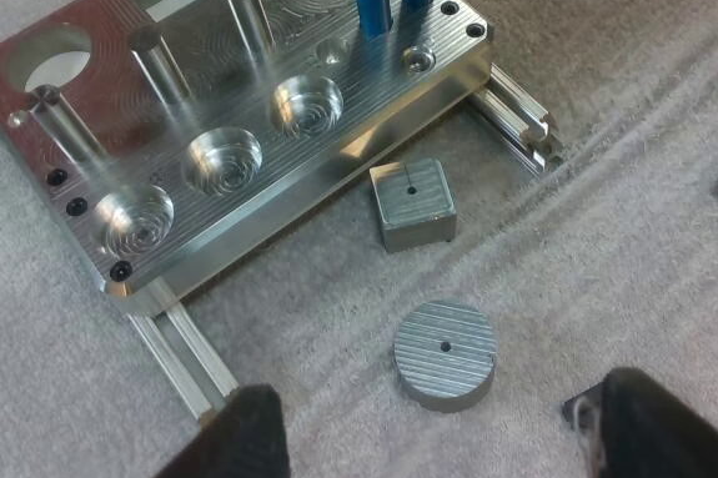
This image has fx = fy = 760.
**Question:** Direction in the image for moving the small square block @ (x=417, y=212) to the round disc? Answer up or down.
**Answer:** down

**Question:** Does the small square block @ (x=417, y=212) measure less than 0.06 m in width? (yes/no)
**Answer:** yes

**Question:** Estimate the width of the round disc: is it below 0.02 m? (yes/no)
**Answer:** no

